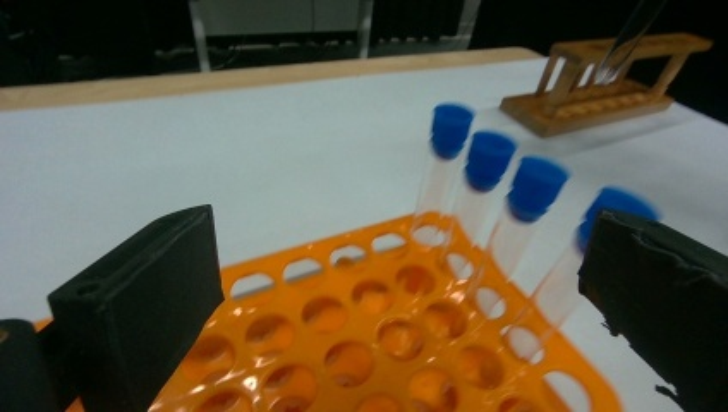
Query: Compared with the spot now at the image centre, does the blue screw cap at pixel (491, 151) slip out of the picture earlier or later when the camera turns right?
Result: Later
Query: If you kept only the pixel columns with index above width / 2, would the blue screw cap at pixel (491, 151) still be visible?
Result: Yes
